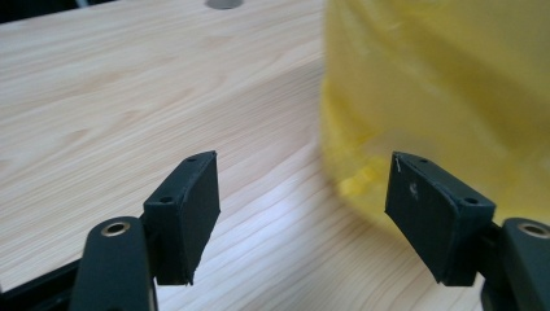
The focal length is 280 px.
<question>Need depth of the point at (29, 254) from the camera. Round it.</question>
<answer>That's 14 centimeters.</answer>
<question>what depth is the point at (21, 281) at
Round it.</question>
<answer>Around 14 centimeters.</answer>
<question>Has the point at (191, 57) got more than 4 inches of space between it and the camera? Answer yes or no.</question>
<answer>yes</answer>
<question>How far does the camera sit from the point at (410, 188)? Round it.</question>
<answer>That's 9 centimeters.</answer>
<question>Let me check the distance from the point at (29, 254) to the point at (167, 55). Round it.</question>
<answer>Straight line: 20 centimeters.</answer>
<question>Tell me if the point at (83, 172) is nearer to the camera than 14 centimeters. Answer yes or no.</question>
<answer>no</answer>
